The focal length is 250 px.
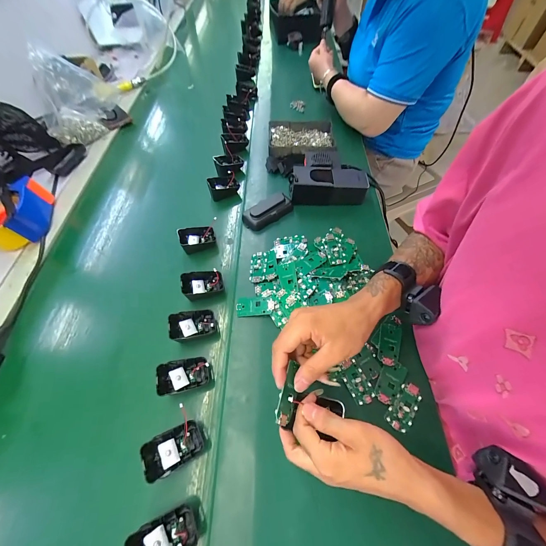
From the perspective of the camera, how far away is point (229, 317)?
432 millimetres

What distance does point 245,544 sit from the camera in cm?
29.4

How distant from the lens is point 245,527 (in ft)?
0.98

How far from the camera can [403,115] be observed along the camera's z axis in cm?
67.2

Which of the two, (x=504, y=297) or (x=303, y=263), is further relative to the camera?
(x=303, y=263)

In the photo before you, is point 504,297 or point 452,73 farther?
point 452,73

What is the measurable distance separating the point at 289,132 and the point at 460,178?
0.48m

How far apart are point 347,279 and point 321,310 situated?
0.17 meters

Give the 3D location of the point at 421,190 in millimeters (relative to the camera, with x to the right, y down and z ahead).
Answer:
(536, -296, 918)

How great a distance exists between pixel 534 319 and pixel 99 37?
165.1 centimetres

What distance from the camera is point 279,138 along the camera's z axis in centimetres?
64.4

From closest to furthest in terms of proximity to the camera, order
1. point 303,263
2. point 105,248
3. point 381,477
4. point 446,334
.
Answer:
1. point 381,477
2. point 446,334
3. point 303,263
4. point 105,248

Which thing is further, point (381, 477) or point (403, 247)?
point (403, 247)

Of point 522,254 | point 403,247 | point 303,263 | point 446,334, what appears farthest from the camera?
point 303,263

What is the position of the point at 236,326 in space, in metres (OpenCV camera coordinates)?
(-0.060, 0.088, 0.420)

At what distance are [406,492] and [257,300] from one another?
28.9cm

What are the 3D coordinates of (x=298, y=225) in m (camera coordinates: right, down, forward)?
(0.054, -0.099, 0.530)

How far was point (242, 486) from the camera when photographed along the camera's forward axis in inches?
12.19

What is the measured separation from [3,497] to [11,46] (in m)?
0.88

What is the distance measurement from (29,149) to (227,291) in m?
0.73

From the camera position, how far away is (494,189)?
241 mm

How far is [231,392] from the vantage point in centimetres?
35.5

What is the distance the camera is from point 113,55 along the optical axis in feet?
3.46
